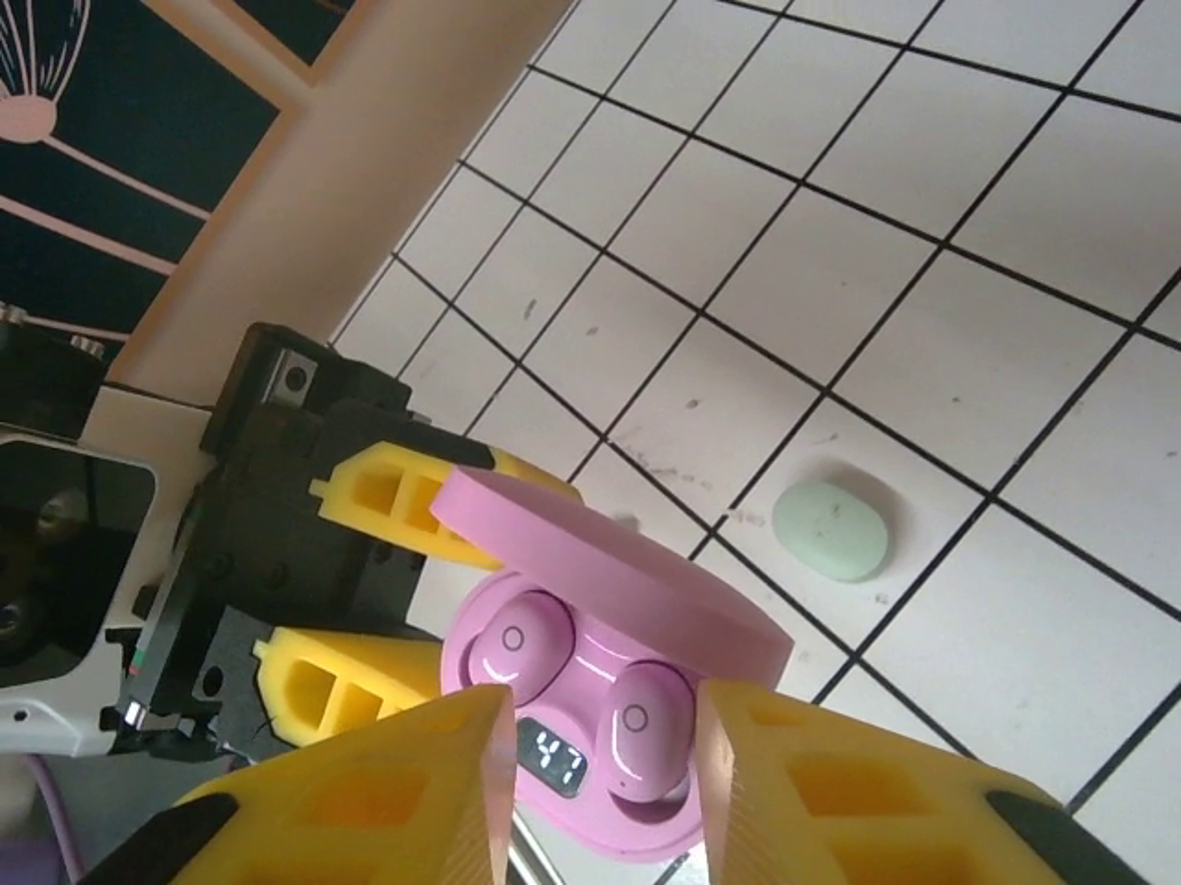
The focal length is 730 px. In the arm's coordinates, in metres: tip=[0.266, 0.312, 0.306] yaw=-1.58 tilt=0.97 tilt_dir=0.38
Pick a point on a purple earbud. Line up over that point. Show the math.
Purple earbud: at (523, 649)
Where the gripper would land: (678, 725)
Gap right in the image ≈ -0.027 m
Gap up in the image ≈ 0.013 m
Image right, in the arm's axes = (cos(yaw), sin(yaw)) = (cos(-1.58), sin(-1.58)) = (-0.009, -1.000)
Image up, in the arm's axes = (-sin(yaw), cos(yaw)) = (1.000, -0.009)
Move = gap right × image right + gap up × image up = -0.027 × (-0.009, -1.000) + 0.013 × (1.000, -0.009) = (0.013, 0.027) m
New position = tip + move = (0.266, 0.312) + (0.013, 0.027) = (0.279, 0.339) m
Length of the move = √(0.013² + 0.027²) = 0.030 m
Lined up before moving (within 0.02 m)? 0.030 ≥ 0.02, so no
